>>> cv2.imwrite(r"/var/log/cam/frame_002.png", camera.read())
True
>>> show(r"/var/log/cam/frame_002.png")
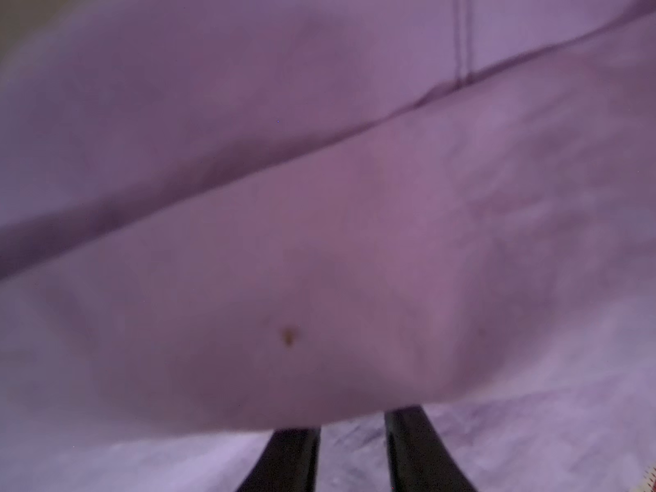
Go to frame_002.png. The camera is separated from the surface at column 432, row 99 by 0.071m.
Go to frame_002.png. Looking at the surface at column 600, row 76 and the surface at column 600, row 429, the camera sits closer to the surface at column 600, row 76.
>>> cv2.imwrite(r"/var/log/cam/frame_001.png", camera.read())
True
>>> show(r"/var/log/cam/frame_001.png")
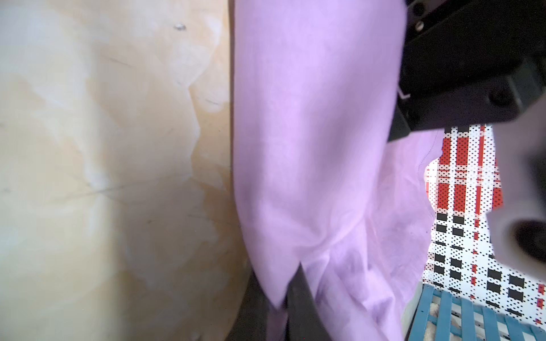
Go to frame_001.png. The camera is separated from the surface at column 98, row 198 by 0.057m.
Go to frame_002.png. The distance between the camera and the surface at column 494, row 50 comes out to 0.067m.
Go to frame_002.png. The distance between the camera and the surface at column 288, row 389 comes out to 0.089m.
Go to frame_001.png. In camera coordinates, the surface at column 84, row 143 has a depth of 0.054m.
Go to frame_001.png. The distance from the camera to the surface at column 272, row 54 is 0.075m.
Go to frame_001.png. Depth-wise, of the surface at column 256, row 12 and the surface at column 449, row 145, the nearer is the surface at column 256, row 12.
